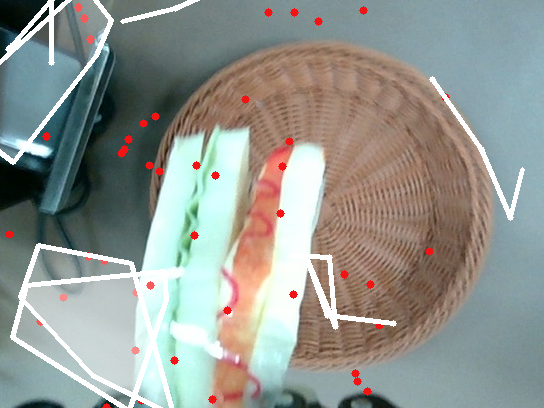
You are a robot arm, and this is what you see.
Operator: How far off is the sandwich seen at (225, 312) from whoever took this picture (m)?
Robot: 0.114 m.
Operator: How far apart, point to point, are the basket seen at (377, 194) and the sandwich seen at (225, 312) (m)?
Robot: 0.326 m.
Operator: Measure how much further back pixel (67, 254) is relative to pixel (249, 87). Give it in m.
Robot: 0.120 m.
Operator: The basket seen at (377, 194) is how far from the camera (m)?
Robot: 0.419 m.
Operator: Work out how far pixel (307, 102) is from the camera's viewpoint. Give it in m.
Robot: 0.406 m.
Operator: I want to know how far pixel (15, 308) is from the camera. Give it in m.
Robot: 0.543 m.
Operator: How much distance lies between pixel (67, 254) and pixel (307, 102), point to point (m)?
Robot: 0.312 m.
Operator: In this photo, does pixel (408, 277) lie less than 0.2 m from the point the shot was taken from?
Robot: No.
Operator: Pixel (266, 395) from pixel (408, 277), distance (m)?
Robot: 0.346 m.
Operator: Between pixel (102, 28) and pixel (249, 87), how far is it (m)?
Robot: 0.160 m.
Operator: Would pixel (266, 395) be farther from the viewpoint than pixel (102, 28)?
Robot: No.
